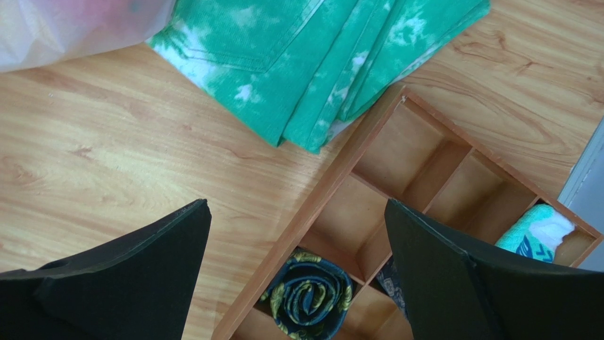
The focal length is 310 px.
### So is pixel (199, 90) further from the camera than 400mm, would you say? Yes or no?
No.

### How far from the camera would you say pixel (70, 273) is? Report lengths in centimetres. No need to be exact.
6cm.

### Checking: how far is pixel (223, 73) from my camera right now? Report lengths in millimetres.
270mm.

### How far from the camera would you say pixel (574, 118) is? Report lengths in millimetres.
321mm.

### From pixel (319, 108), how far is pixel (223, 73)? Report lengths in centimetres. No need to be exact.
9cm.

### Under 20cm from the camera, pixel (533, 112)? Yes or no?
No.

